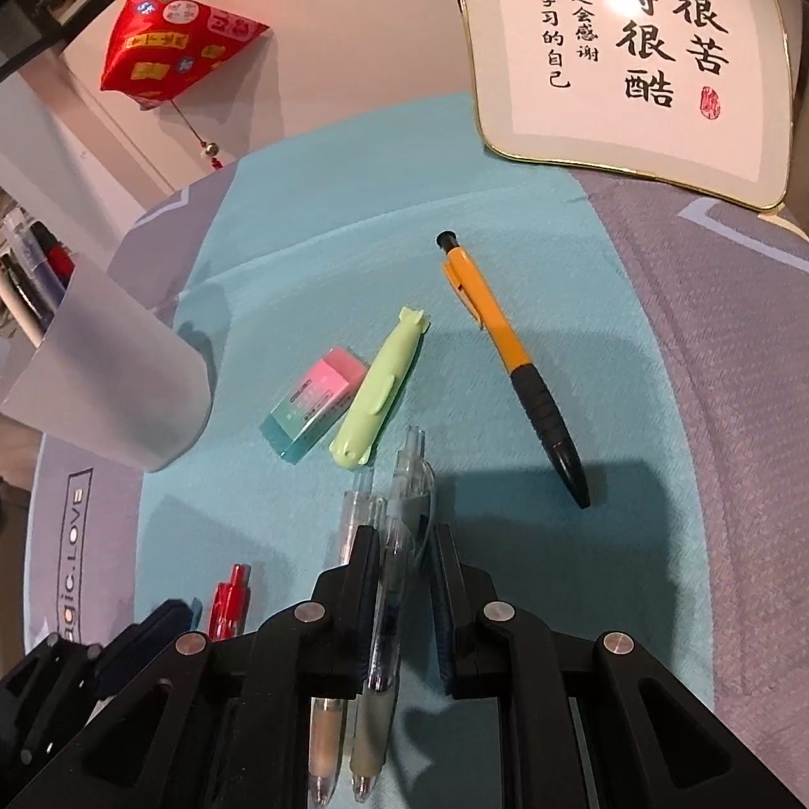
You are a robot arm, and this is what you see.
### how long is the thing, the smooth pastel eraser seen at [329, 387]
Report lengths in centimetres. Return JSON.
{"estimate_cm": 4.8}

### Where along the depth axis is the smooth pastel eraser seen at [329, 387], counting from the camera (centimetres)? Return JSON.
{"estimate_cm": 14.8}

